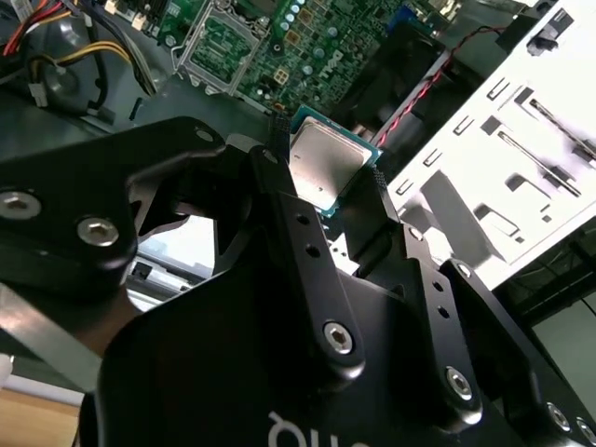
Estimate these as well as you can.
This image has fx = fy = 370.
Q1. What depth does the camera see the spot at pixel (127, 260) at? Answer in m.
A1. 0.065

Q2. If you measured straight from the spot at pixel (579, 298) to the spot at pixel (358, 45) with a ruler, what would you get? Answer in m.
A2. 1.438

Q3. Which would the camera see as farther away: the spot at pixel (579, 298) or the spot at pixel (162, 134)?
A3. spot at pixel (579, 298)

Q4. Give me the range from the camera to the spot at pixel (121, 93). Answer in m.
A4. 0.336

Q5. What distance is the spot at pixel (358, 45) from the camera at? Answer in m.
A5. 0.306

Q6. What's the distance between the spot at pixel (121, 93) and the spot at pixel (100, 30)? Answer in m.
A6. 0.054

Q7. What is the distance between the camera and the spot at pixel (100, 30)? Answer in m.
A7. 0.300

